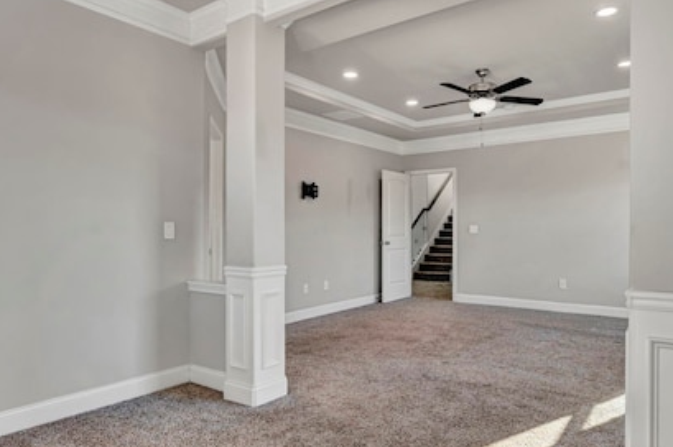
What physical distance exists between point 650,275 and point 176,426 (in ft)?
8.68

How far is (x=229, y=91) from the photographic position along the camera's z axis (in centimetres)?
350

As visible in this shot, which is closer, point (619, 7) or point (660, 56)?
point (660, 56)

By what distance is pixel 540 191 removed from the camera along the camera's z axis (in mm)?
6871

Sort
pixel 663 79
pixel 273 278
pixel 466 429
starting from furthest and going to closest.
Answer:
pixel 273 278, pixel 466 429, pixel 663 79

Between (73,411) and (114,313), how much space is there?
63 centimetres

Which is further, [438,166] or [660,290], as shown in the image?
[438,166]

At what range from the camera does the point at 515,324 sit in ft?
19.0

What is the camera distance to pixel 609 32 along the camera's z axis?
3678 millimetres

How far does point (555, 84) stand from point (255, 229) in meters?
3.69

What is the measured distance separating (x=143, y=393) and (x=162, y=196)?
4.59 ft

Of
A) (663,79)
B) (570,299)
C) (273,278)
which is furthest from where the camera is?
(570,299)

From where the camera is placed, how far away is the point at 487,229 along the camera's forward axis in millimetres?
7378

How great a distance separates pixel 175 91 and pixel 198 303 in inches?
62.9

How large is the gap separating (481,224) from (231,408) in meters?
5.24

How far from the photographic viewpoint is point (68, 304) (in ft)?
10.6

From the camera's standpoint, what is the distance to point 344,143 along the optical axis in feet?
23.5

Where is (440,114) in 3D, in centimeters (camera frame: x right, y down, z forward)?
(140, -146, 655)

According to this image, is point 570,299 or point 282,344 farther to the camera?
point 570,299

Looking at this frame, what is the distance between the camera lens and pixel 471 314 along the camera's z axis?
6.46 meters

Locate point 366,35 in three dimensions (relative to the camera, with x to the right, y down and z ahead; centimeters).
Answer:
(25, -150, 397)

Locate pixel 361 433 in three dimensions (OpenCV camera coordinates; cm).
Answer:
(15, 120, 281)

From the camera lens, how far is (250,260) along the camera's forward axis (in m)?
3.35
